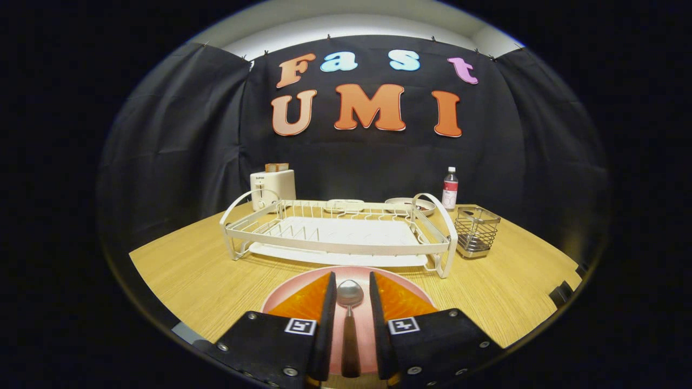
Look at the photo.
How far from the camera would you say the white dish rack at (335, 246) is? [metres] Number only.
0.25
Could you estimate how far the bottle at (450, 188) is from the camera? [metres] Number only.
0.59
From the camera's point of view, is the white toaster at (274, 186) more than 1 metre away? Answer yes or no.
No.
